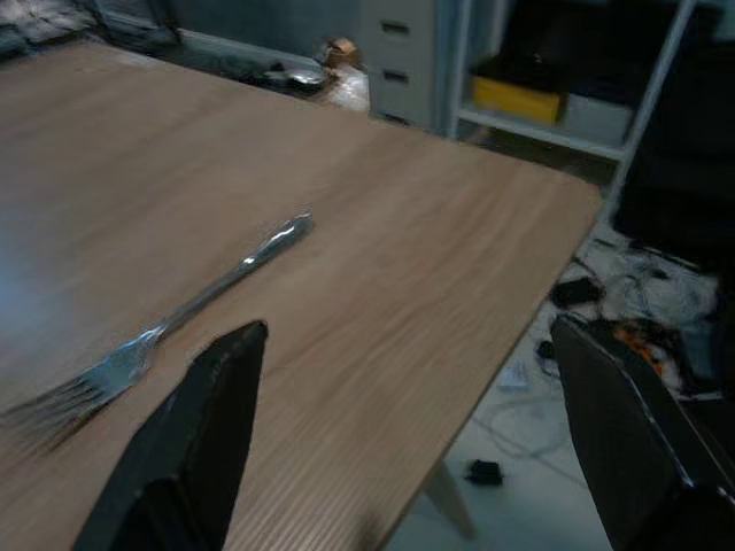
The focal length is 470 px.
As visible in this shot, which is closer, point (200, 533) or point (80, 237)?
point (200, 533)

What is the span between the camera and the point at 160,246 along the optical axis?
0.268 meters

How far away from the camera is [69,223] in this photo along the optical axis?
29.0 centimetres

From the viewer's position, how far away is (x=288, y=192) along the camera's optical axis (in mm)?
298

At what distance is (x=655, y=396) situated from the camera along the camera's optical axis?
0.243 feet

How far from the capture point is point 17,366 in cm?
21.0

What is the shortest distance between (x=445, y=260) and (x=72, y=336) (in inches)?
7.33

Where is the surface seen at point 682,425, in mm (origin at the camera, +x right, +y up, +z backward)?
(46, -23, -70)

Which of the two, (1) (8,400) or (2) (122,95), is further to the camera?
(2) (122,95)

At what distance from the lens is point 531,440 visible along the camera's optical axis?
89.1 cm

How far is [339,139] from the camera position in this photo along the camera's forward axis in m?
0.345

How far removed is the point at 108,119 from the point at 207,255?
22.5 cm

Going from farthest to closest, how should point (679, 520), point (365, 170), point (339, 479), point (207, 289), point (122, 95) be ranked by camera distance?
point (122, 95), point (365, 170), point (207, 289), point (339, 479), point (679, 520)

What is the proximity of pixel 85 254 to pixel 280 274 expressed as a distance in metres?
0.120

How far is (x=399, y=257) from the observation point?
0.249 meters

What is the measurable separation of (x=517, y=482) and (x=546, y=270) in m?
0.727

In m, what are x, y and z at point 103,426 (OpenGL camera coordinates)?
(-0.107, -0.061, -0.186)

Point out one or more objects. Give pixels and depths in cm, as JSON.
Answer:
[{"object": "silver fork", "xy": [185, 311], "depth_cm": 22.8}]
